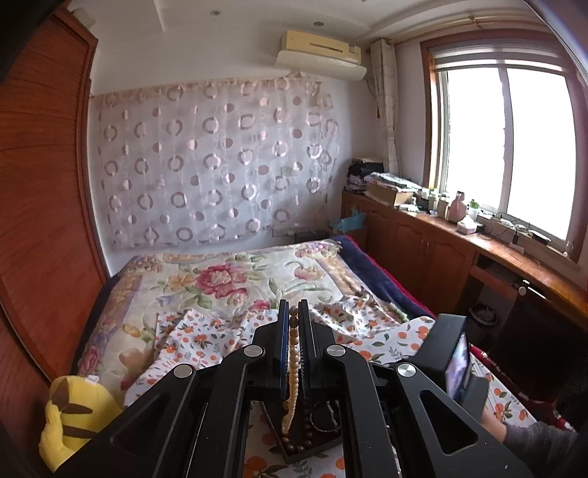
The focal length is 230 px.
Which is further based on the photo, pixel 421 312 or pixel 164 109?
pixel 164 109

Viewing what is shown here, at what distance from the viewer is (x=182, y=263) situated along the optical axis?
121.9 cm

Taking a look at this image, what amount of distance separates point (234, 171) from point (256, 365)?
1984 millimetres

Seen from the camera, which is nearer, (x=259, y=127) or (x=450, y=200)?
(x=450, y=200)

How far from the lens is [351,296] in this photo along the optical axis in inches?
35.87

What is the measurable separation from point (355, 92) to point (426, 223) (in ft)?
5.146

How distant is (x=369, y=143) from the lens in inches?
84.32

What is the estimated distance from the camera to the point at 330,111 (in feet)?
6.166

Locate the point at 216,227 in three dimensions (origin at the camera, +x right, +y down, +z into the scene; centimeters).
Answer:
(-70.6, -20.5, 198.9)

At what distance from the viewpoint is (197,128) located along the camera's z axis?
1.582 meters

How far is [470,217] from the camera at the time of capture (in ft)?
4.067

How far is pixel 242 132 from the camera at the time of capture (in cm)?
173.0

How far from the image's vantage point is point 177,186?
1.716m

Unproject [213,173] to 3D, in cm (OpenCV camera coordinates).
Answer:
(-68.9, -66.1, 178.9)

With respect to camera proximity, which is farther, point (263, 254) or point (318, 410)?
point (263, 254)

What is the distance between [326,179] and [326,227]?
19.44 inches

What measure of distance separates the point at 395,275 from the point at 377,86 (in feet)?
5.964

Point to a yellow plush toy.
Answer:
(70, 423)

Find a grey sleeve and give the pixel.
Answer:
[533, 437]
